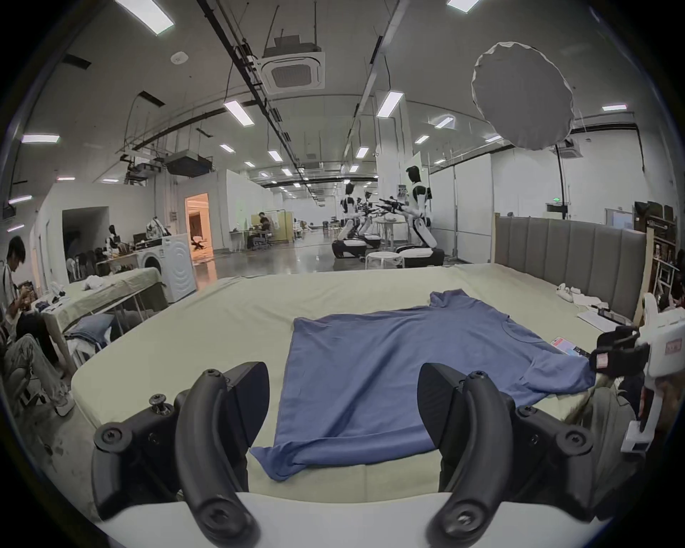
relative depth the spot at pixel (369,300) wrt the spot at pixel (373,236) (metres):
-4.7
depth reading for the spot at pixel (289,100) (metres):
5.1
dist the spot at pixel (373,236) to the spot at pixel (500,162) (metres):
7.2
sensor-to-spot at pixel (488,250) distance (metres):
2.5
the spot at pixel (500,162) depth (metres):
6.1
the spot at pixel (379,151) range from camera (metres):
5.8
